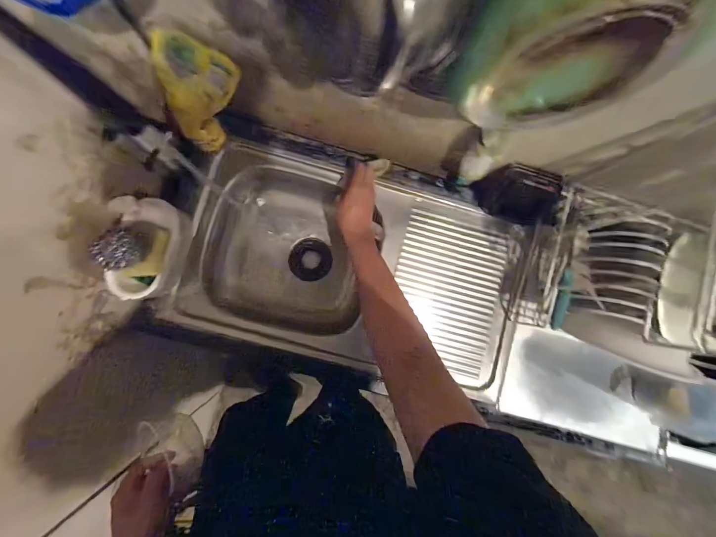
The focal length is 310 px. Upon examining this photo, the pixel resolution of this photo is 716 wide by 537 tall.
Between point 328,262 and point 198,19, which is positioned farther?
point 328,262

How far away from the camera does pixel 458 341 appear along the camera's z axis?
2.502ft

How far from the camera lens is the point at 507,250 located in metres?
0.70

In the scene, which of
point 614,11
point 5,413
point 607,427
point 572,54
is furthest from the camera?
point 607,427

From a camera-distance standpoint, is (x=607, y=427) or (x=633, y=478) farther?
(x=633, y=478)

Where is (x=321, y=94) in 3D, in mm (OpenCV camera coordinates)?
(-76, -365, 650)

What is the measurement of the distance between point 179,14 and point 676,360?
3.188 feet

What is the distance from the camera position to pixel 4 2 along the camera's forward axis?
0.35m

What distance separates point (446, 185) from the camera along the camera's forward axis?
70.9cm

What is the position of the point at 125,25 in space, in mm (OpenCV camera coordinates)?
(-371, -389, 496)

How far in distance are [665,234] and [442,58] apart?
0.58 meters

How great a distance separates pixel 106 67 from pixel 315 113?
0.36 metres

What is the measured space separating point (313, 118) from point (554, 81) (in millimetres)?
501

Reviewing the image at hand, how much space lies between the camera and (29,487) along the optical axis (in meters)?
0.57

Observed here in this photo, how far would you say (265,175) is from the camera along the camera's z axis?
738 millimetres

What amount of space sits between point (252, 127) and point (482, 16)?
22.08 inches

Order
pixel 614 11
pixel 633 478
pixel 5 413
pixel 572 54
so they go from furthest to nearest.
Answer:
pixel 633 478
pixel 5 413
pixel 572 54
pixel 614 11

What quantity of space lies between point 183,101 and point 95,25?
0.479ft

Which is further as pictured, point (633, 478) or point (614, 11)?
point (633, 478)

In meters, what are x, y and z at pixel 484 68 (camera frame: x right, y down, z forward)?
(0.111, -0.176, 0.273)

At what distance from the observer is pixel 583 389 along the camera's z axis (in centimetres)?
70.3

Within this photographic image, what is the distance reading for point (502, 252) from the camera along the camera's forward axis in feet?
2.33

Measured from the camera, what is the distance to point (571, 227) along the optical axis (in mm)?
632
